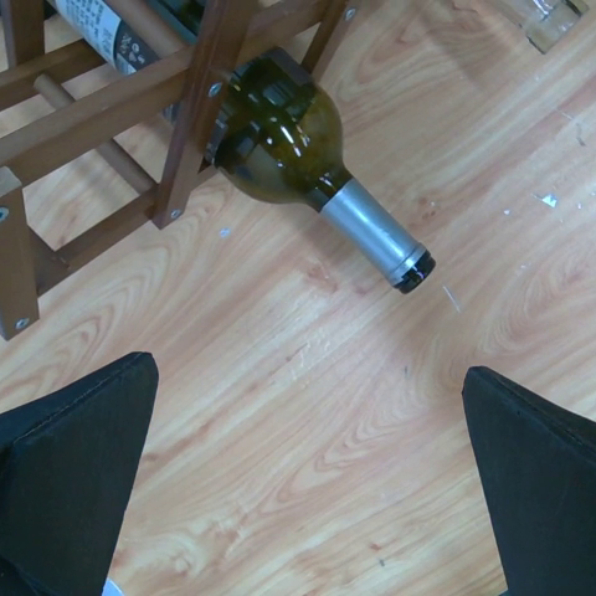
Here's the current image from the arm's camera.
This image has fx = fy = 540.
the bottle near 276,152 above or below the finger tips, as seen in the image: above
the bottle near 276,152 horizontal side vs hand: left
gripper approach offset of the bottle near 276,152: 6.5 inches
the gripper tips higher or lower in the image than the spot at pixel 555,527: higher
